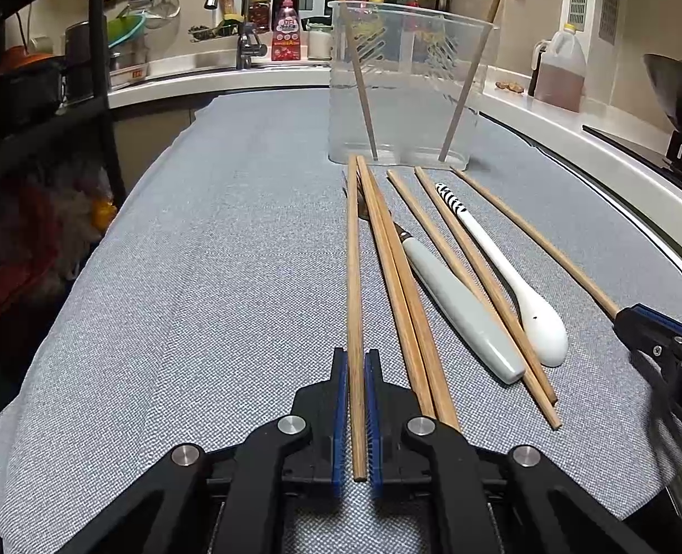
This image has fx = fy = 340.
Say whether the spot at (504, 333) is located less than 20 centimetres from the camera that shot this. yes
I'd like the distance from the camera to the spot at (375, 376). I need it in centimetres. 10.3 centimetres
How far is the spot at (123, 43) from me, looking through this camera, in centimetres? 75.7 centimetres
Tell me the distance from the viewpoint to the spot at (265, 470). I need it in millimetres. 62 millimetres
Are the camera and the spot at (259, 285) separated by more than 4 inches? yes
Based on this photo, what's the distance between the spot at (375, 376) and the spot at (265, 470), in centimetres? 5.0 centimetres
